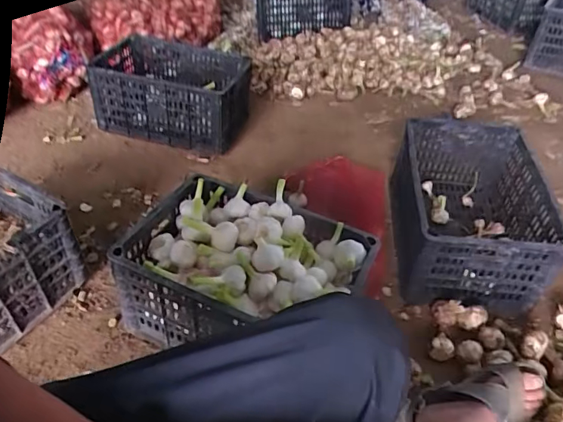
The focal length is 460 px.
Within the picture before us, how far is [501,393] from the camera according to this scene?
29.65 inches

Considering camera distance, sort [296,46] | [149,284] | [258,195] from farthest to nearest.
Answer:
[296,46]
[258,195]
[149,284]

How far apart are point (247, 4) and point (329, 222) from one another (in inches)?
64.89

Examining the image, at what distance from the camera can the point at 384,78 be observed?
6.110 feet

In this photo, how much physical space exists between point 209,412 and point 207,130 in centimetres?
115.0

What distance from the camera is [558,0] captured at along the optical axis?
202.9 centimetres

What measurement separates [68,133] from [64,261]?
65.0 centimetres

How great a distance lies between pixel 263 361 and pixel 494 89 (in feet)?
6.35

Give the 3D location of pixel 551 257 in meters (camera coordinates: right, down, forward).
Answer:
(0.539, 0.092, 0.912)

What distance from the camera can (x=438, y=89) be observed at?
1855 mm

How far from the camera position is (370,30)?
1852 millimetres

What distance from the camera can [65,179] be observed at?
1.31 m

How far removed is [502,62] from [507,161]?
1191mm

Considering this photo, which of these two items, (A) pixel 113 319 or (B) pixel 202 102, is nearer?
(A) pixel 113 319

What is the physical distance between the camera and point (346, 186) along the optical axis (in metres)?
1.39

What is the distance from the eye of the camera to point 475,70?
6.386 ft

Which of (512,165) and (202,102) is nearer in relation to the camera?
(512,165)

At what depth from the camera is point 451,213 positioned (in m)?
1.22

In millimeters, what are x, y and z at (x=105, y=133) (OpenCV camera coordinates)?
(-571, -252, 1479)

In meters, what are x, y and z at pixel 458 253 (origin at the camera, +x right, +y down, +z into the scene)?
(0.363, 0.088, 0.937)

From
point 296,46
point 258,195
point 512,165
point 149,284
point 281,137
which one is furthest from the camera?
point 296,46

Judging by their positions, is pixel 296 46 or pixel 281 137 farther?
pixel 296 46

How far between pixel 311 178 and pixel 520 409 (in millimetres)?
821
